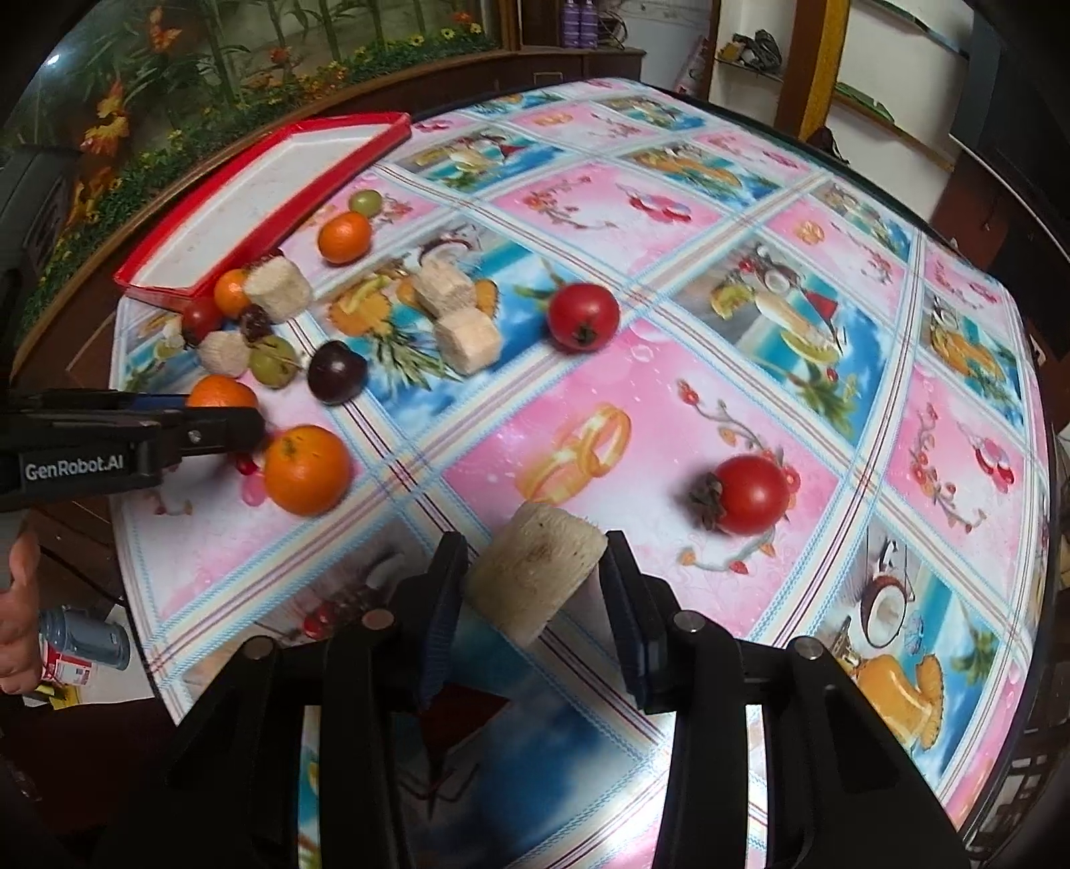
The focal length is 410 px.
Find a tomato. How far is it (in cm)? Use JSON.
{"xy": [585, 312], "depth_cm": 15.8}
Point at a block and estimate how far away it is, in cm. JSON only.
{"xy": [466, 336], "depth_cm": 15.7}
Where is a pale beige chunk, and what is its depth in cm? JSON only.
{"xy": [533, 565], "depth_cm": 10.0}
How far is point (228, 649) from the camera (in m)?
0.111
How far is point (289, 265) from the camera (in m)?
0.188
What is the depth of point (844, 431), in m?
0.155
